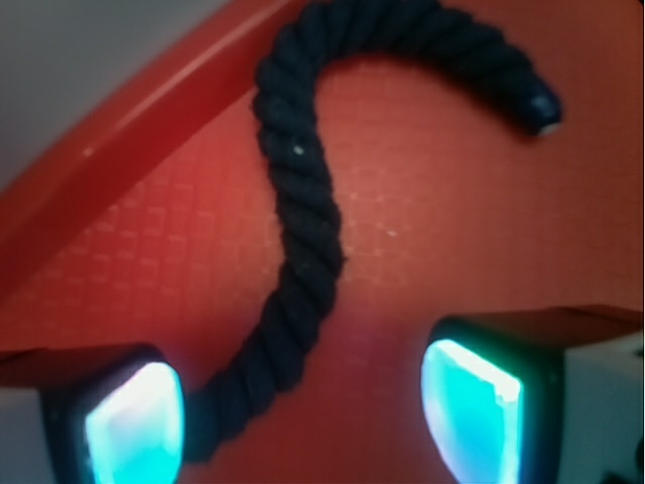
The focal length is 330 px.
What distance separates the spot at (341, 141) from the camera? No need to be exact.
It's 101 mm away.
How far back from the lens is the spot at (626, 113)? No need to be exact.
I'd say 100 mm.
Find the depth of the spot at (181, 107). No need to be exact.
Approximately 97 mm.
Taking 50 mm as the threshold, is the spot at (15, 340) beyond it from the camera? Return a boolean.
true
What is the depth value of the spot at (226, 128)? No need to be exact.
It's 103 mm away.
